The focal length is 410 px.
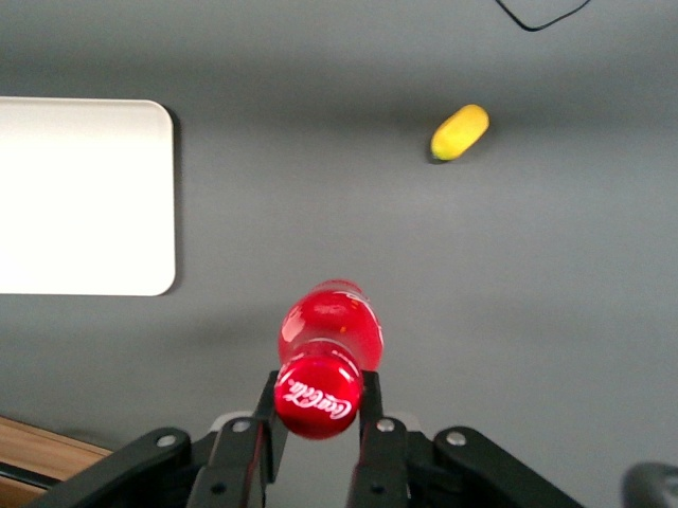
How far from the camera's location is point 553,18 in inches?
21.89

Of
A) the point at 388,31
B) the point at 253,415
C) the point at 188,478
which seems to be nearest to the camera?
the point at 188,478

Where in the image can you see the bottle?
(329, 355)

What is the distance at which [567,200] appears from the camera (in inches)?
22.76

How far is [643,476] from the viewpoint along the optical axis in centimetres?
61.7

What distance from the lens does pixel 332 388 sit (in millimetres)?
121

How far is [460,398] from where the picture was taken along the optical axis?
60.0 centimetres

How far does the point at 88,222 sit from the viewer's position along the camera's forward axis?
56.4 centimetres

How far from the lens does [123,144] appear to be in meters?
0.555

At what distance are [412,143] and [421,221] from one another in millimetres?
109

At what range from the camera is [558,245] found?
22.97 inches

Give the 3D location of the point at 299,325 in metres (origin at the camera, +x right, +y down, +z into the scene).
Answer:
(-0.019, 0.030, 0.173)

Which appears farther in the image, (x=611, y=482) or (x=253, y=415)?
(x=611, y=482)

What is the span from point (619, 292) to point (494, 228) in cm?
21.1

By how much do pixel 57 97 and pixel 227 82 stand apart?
0.231 meters

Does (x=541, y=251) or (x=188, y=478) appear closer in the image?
(x=188, y=478)

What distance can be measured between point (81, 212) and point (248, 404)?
0.360 meters

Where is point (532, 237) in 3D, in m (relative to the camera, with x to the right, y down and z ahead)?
(0.269, -0.024, 0.581)
